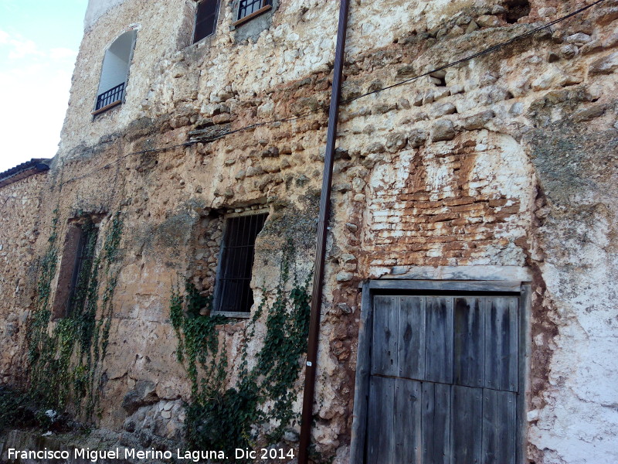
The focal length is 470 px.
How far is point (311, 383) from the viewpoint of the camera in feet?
13.6

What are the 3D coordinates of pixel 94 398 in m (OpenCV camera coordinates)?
(-2.73, 2.12, 6.05)

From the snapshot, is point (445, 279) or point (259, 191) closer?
point (445, 279)

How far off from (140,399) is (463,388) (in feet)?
12.3

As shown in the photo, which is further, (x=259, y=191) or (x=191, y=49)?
(x=191, y=49)

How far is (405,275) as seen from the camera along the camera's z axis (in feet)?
13.0

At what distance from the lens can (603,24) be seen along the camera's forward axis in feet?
11.2

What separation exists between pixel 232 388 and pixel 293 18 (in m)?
4.12

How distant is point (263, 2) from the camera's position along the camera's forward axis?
6.01 metres

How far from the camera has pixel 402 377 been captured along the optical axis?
387cm

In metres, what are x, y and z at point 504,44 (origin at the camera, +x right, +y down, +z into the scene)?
(1.57, -1.50, 3.80)

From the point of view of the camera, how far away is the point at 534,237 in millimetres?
3344

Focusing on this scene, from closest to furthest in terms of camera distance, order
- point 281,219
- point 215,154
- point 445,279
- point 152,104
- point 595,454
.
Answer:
point 595,454, point 445,279, point 281,219, point 215,154, point 152,104

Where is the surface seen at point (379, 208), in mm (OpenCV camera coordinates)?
(629, -210, 4223)

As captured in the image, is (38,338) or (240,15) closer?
(240,15)

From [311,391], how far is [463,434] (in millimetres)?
1294

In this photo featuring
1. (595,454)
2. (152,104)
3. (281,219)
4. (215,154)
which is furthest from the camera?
(152,104)

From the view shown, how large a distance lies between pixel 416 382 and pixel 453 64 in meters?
2.67

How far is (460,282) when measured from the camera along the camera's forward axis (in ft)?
12.0

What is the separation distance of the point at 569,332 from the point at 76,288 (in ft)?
22.7

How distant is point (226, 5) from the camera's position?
6477mm

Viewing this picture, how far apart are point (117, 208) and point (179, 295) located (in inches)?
83.3

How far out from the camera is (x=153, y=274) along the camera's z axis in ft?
19.6
